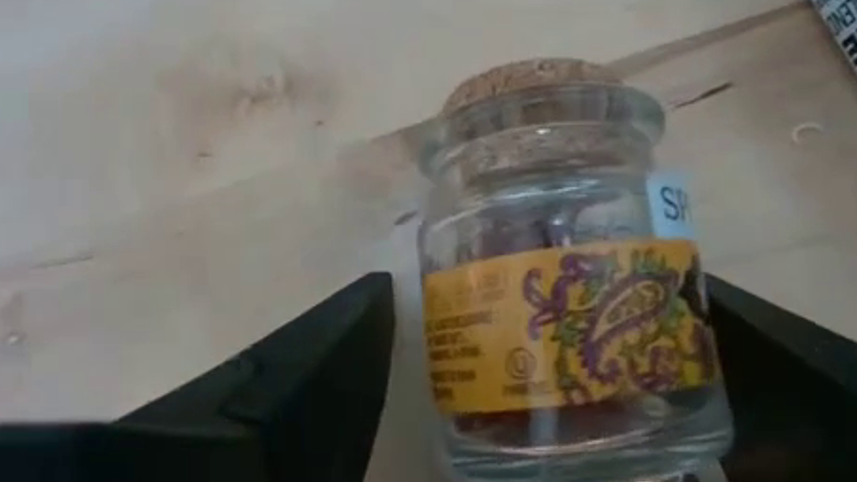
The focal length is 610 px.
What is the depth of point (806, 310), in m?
0.113
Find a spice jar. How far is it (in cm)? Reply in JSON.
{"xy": [581, 395], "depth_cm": 6.8}
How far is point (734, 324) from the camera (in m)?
0.086
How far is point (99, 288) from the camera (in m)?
0.105
